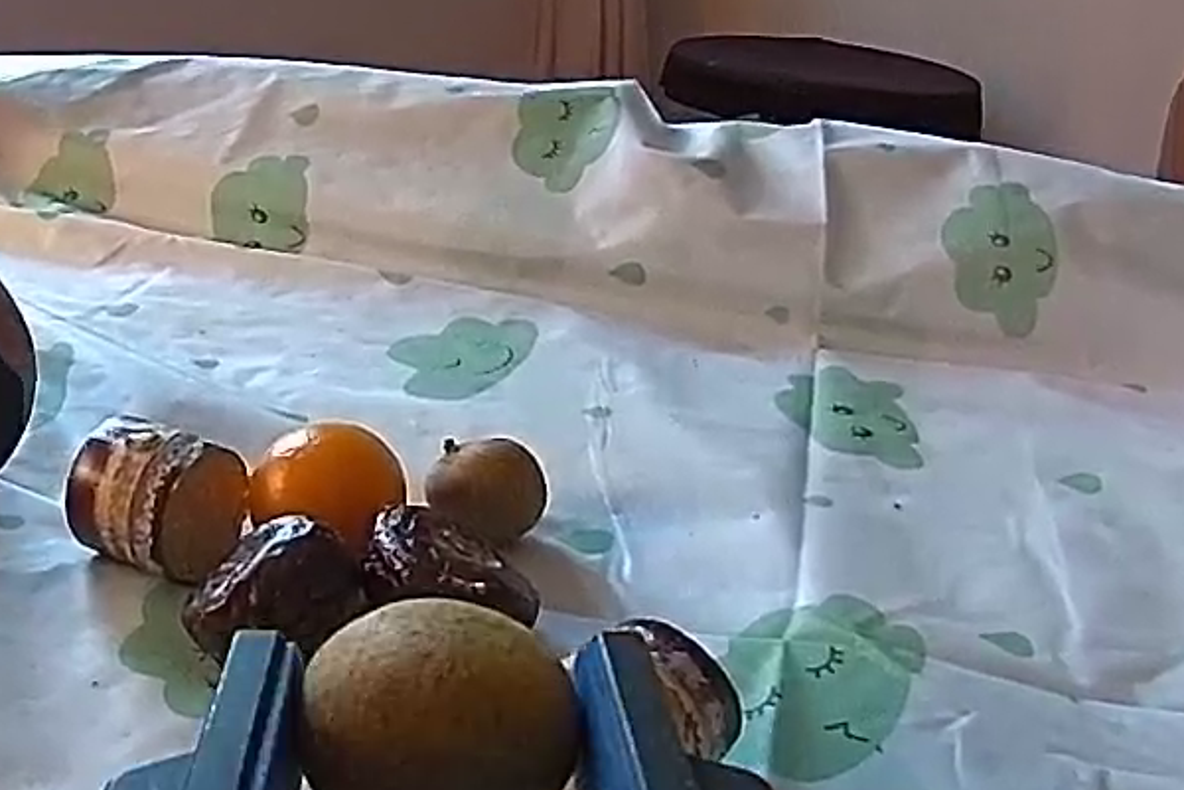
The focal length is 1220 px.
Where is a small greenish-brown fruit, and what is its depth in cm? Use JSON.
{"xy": [439, 721], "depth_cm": 10.5}
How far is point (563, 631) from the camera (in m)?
0.255
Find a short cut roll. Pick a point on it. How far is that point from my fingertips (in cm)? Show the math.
Where the fingertips would meet: pixel (435, 686), depth ≈ 12.9 cm
Short cut roll: pixel (152, 498), depth ≈ 25.6 cm
Forward = object depth − fingertip depth = 25.6 − 12.9 = 12.7 cm
Right of the fingertips ≈ -6.0 cm
Down from the fingertips ≈ -0.5 cm
Distance = √(forward² + right² + down²) = √(12.7² + (-6.0)² + (-0.5)²) = 14.1 cm
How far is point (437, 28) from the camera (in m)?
2.205
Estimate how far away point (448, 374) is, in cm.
37.8
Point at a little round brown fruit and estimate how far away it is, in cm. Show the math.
Pixel: (484, 478)
Edges: (442, 452), (540, 523)
Span in pixels = √((540 − 442)² + (523 − 452)²) = 121 px
True span ≈ 2.8 cm
Depth = focal length × true span ÷ span in pixels = 1220 × 2.8 ÷ 121 = 28.2 cm
